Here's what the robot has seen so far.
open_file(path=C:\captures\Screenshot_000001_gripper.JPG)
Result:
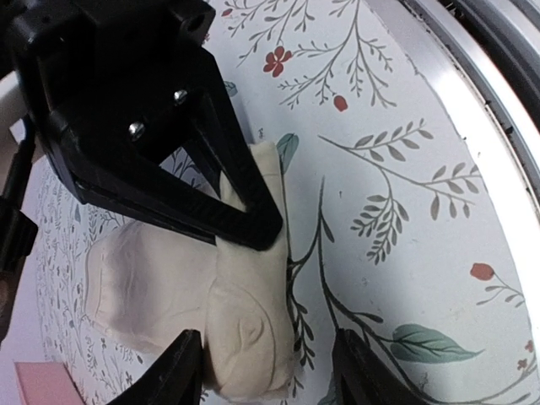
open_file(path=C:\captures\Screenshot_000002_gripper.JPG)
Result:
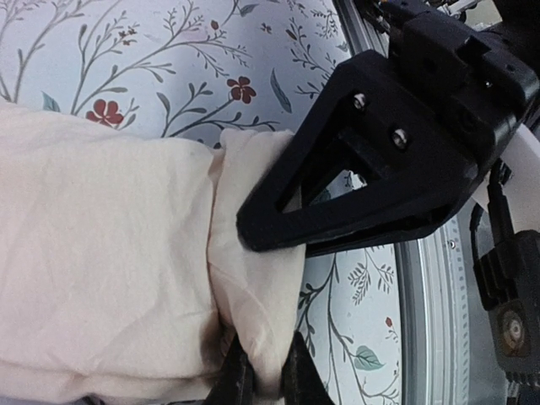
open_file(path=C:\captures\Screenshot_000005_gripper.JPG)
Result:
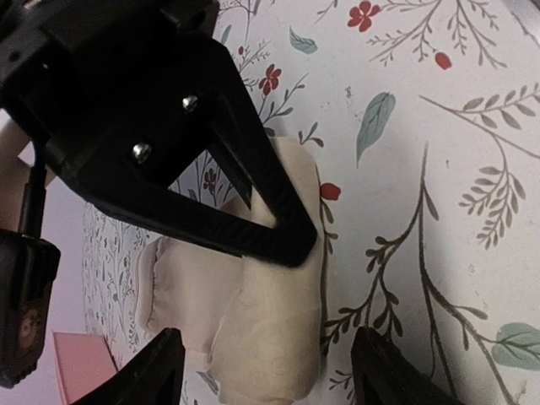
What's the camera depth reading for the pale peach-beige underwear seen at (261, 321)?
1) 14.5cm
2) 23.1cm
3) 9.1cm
3

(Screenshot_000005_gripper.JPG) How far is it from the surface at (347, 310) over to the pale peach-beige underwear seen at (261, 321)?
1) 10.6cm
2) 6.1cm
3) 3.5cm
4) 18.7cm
3

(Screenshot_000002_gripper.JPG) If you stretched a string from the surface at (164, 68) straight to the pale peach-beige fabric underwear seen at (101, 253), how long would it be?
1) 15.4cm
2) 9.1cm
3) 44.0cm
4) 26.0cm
2

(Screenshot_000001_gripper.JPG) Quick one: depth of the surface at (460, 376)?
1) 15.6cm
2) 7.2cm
2

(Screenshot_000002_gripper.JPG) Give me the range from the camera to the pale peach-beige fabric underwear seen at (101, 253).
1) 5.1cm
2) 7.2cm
2

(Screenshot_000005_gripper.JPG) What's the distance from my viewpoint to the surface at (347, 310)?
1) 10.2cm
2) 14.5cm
1

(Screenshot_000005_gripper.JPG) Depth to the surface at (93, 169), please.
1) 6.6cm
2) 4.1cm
1

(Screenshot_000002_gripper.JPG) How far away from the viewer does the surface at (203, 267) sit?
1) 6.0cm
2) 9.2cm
2

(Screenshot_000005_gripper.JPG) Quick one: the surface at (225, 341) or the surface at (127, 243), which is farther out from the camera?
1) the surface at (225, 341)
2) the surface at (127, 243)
2

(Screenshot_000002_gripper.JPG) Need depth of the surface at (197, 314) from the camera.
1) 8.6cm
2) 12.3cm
1

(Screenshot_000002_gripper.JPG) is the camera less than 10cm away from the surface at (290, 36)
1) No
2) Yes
1

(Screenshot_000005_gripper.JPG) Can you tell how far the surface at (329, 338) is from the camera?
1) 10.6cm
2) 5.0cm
1

